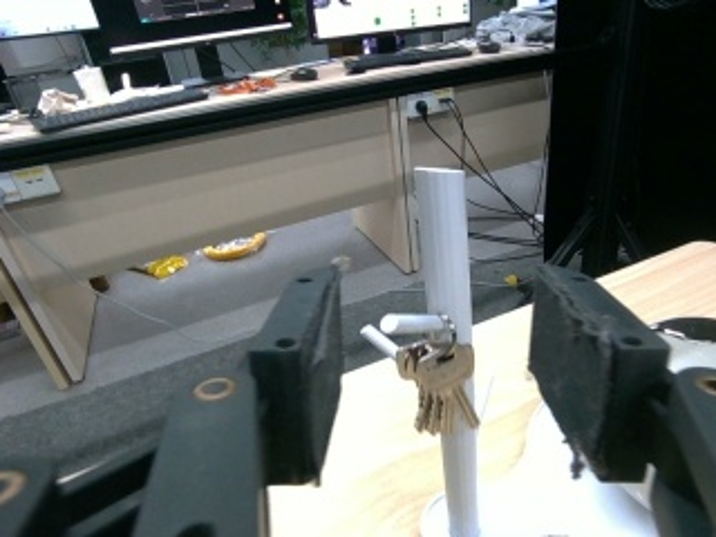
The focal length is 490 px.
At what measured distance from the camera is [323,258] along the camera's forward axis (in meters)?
2.186

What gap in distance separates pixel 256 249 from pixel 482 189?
43.36 inches

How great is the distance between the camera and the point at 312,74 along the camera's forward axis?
1.465 m

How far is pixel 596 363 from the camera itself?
0.074 metres

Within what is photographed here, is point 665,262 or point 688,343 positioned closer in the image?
point 688,343

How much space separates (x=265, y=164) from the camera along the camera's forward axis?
1.571 m

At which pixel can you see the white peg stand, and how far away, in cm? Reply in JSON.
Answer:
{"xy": [446, 258], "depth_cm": 20.0}

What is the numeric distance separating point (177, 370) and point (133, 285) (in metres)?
0.724

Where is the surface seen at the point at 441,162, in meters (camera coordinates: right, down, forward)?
(0.313, -0.393, 1.777)

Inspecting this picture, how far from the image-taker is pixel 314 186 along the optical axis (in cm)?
166.1

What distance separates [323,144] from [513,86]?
745mm

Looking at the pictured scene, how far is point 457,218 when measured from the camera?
19.1cm

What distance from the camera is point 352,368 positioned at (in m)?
1.503

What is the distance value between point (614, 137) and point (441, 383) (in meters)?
1.283

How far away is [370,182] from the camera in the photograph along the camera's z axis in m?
1.730

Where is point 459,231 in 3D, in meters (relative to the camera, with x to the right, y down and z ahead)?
(0.042, -0.015, 0.195)

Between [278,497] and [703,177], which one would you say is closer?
[278,497]
